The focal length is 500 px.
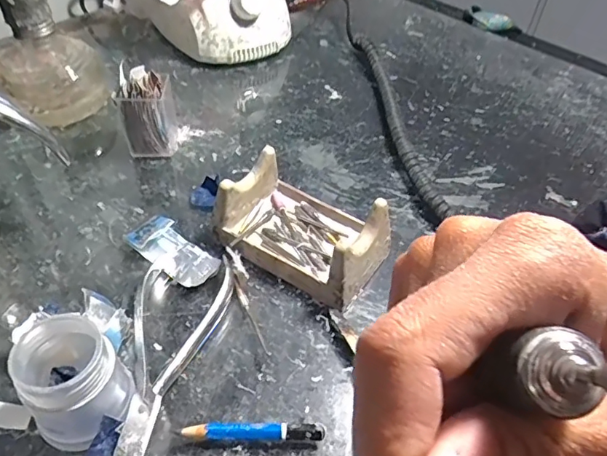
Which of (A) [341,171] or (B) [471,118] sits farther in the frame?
(B) [471,118]

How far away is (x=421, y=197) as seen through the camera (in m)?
0.344

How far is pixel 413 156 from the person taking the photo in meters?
0.368

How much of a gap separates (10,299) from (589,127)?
0.451m

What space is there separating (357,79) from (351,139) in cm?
9.3

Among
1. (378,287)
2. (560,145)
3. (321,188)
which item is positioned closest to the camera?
(378,287)

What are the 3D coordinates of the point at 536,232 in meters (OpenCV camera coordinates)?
(0.050, 0.001, 0.108)

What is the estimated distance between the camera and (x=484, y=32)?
1.783 feet

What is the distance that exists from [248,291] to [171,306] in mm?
44

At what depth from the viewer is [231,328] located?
275 mm

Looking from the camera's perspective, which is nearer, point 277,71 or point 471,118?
point 471,118

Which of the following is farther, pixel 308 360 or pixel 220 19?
pixel 220 19

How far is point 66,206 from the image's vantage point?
0.335 meters

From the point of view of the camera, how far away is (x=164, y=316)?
0.916 ft

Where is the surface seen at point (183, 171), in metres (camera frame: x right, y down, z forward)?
(-0.088, -0.041, 0.365)

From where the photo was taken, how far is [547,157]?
0.394 m

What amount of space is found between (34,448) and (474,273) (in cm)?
22.0

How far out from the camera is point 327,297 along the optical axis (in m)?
0.283

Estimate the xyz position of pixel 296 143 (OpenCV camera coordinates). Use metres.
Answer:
(-0.005, -0.066, 0.393)

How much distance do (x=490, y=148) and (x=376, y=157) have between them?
9.4cm

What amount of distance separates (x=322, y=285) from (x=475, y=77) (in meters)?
0.306

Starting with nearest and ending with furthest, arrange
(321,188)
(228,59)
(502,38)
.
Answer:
(321,188) < (228,59) < (502,38)

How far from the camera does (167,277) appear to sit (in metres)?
0.295
